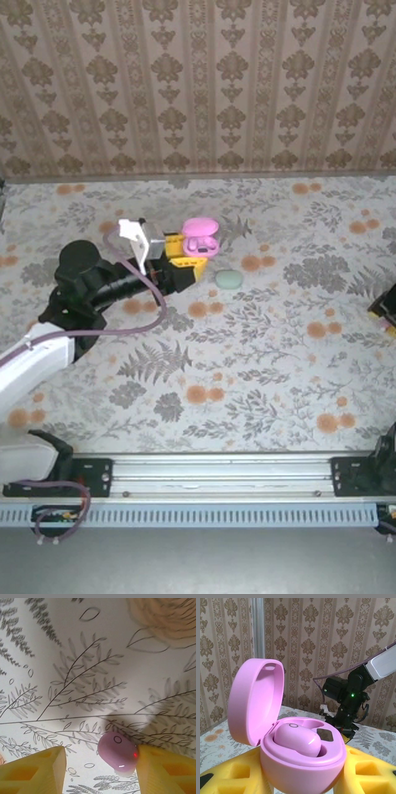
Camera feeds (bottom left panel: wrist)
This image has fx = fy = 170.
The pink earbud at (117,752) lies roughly 1.2cm from the fingertips.
